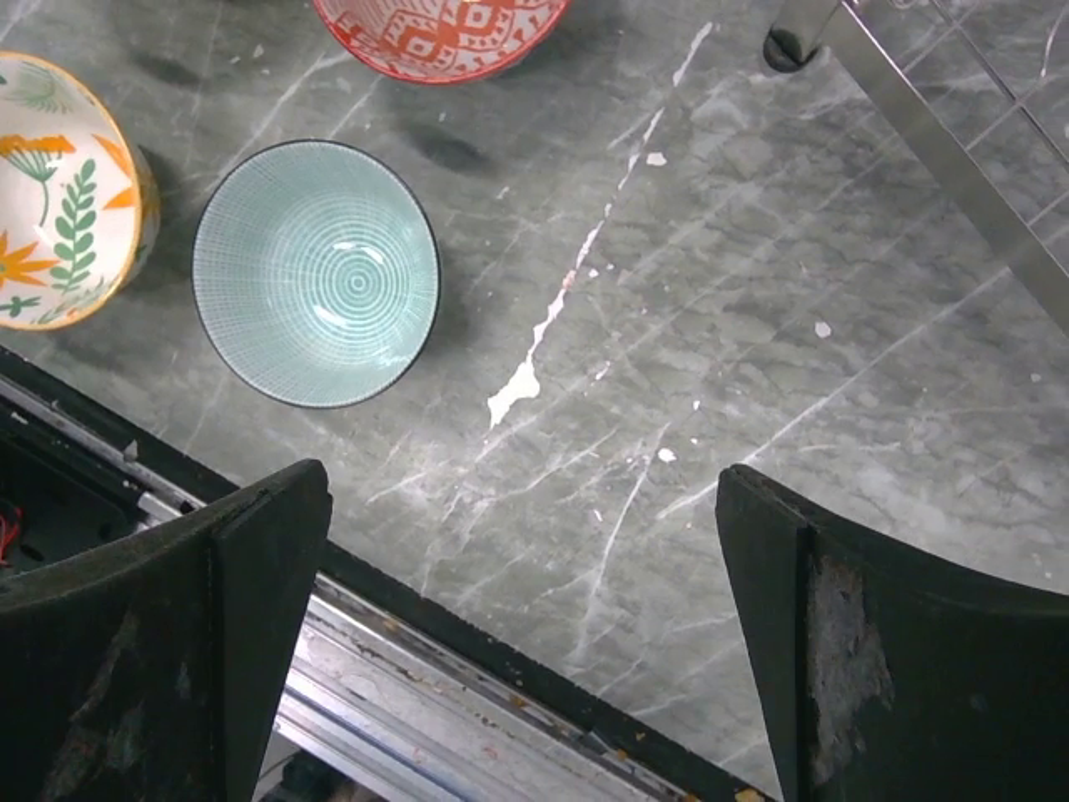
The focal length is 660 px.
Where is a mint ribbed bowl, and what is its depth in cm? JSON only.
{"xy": [318, 271], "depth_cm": 32.4}
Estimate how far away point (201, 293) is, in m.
0.29
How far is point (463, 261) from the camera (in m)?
0.33
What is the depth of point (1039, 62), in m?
0.28
